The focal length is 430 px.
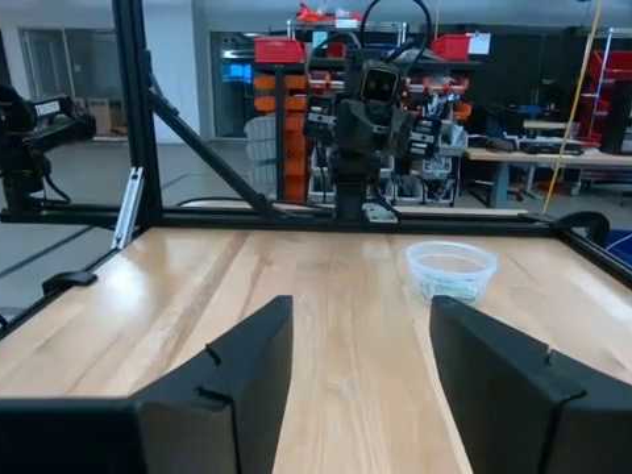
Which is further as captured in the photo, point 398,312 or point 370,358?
point 398,312

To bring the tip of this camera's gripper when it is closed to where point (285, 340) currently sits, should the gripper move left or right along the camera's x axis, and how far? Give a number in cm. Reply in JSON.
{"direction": "left", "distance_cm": 1.8}

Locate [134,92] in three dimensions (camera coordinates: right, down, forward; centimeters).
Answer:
(-29.0, -23.1, 68.6)

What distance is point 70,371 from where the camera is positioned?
14.73 inches

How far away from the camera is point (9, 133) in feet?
2.237

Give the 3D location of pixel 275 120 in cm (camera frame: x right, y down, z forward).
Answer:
(-25.5, -74.3, 273.0)

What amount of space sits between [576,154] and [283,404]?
2.747 metres

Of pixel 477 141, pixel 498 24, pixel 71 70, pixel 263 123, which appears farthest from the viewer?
pixel 71 70

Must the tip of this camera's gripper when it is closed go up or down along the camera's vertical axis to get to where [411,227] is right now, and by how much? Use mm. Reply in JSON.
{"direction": "up", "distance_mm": 36}

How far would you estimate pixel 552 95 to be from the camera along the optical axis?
164.77 inches

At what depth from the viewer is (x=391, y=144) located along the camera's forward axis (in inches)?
21.36

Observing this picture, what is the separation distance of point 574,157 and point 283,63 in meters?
1.731

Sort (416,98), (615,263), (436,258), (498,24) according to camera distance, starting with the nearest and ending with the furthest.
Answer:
(436,258)
(615,263)
(416,98)
(498,24)

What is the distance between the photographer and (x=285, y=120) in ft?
8.910

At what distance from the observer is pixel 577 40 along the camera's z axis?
4.053 meters

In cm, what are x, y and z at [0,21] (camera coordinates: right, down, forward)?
(-330.3, -225.5, 448.0)

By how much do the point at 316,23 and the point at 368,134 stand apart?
10.284ft

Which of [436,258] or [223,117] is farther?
[223,117]

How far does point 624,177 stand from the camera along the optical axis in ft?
15.251

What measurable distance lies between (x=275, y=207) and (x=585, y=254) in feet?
1.740

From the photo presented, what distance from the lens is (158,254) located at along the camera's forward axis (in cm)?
63.3

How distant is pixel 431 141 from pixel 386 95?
0.288 feet

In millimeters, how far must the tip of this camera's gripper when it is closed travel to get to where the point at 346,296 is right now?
414

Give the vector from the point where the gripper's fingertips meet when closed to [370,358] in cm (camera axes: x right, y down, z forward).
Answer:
(4.0, 9.5, 29.0)

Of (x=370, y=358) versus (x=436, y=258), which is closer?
(x=370, y=358)

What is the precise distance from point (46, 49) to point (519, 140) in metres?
4.901

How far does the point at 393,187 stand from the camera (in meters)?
2.533
